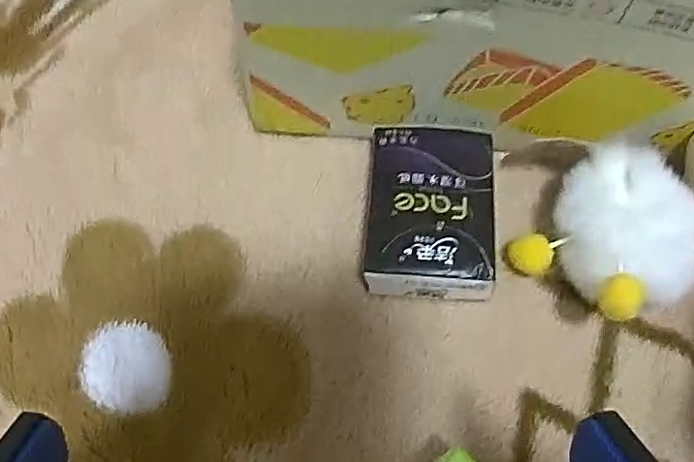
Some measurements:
If the fluffy white pom-pom toy at (623, 225) stays put, which way does the glossy black tissue pack at (430, 213) go to reach it, right or left?
Answer:
right
Is the width of the glossy black tissue pack at (430, 213) small enough for fingers that open to 3 inches? (yes/no)
Answer:
yes
If the corrugated cardboard box at (530, 41) had to go to where the glossy black tissue pack at (430, 213) is, what would the move be in the camera's left/right, up/down and forward/back directions? Use inches. Positive means right and down and forward.
Answer:
(-1, +2, +1)
Which vertical direction in the frame gets the corrugated cardboard box at (530, 41) over to the fluffy white pom-pom toy at (623, 225)?
Answer:
down
